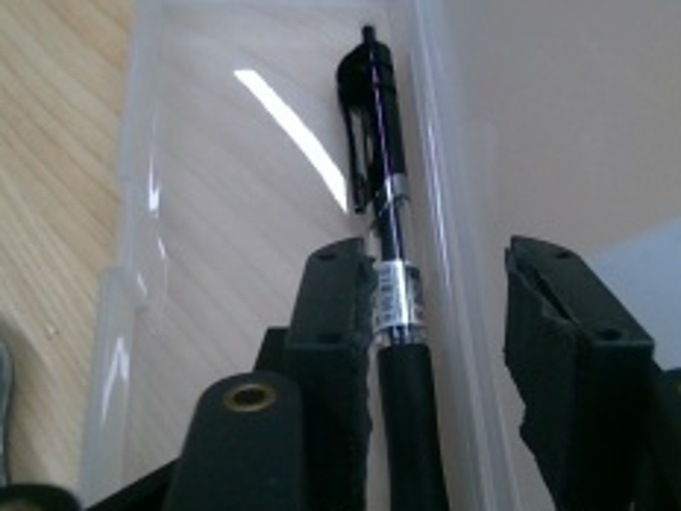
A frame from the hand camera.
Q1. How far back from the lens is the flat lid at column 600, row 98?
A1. approx. 18.4 cm

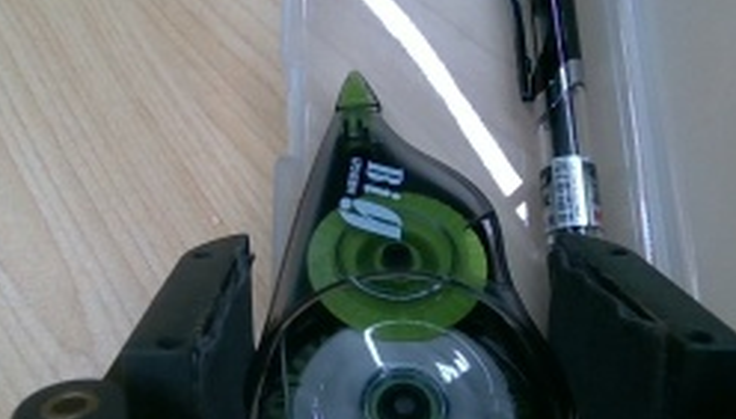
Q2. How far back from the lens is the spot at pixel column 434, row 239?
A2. approx. 9.6 cm

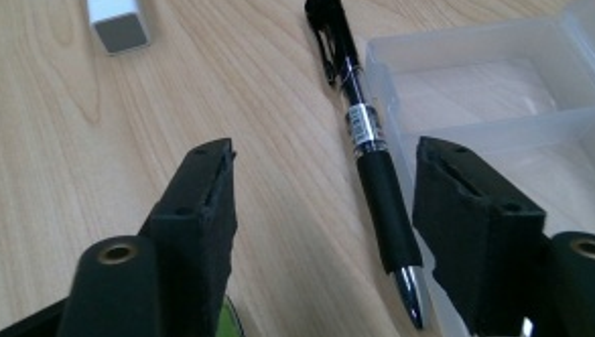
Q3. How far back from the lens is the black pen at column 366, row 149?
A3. approx. 14.6 cm

